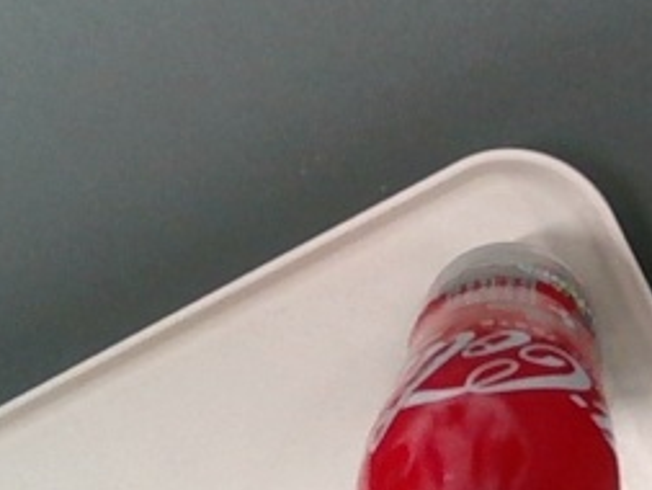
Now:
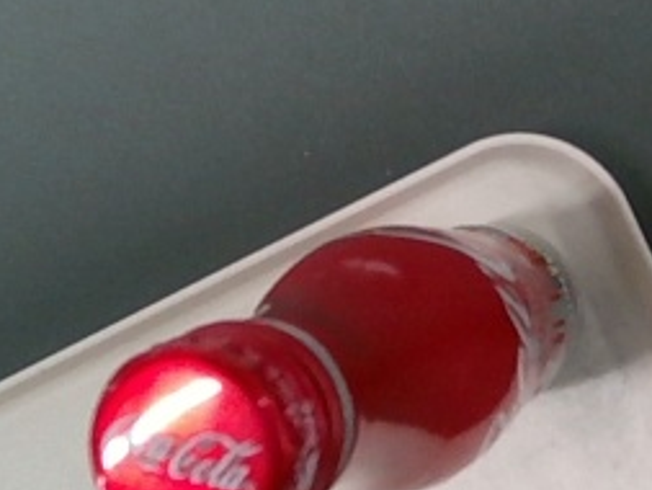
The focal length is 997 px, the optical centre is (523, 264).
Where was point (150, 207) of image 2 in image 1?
[156, 226]
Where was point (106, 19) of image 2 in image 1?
[109, 45]
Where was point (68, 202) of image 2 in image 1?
[78, 223]
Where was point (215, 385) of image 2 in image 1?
moved
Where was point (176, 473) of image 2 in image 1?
moved
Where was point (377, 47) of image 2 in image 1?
[369, 67]
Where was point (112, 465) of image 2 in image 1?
moved
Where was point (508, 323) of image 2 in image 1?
moved
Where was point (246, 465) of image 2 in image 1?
moved
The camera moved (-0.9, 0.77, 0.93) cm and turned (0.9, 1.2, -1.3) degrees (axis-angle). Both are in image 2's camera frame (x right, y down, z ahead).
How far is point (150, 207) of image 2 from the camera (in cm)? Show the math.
Same point in image 1: (156, 226)
Lens distortion: small
Without the rotation = (156, 226) rotated by (-0.9, -1.2, 1.3) degrees = (133, 233)
Parallax in y = 233 - 207 = 26 px
Pixels from centre = 233 - 264 = -31 px
Depth = (focal length × move down - pixels from centre × move ahead) / parallax = (997 × 0.77 - (-31) × 0.93) / 26 = (767.69 - (-28.83)) / 26 = 796.52 / 26 = 30.6 cm
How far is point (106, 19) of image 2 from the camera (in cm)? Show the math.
Same point in image 1: (109, 45)
Lens distortion: small
Without the rotation = (109, 45) rotated by (-0.9, -1.2, 1.3) degrees = (91, 50)
Parallax in y = 50 - 19 = 31 px
Pixels from centre = 50 - 264 = -214 px
Depth = (focal length × move down - pixels from centre × move ahead) / parallax = (997 × 0.77 - (-214) × 0.93) / 31 = (767.69 - (-199.02)) / 31 = 966.71 / 31 = 31.2 cm
